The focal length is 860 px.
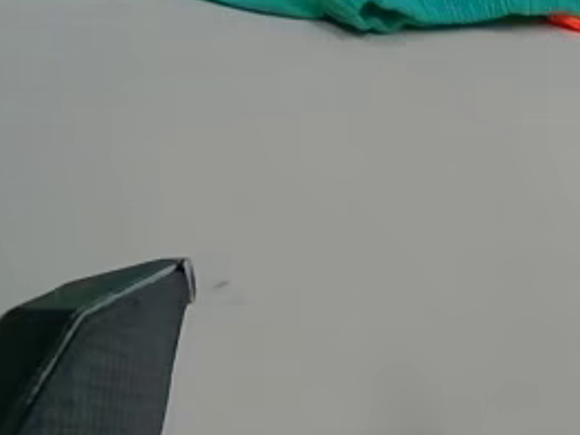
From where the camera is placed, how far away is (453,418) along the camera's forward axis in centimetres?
18.7

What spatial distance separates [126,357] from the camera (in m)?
0.086

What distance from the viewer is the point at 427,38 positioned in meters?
0.425

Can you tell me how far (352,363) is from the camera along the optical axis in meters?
0.202

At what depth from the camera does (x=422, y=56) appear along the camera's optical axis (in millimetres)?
403

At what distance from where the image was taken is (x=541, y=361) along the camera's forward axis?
0.204m

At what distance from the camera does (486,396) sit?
193 millimetres

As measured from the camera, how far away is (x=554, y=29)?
452 mm

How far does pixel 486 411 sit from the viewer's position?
189 mm

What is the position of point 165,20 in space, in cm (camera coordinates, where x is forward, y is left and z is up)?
(40.9, 5.4, 8.9)
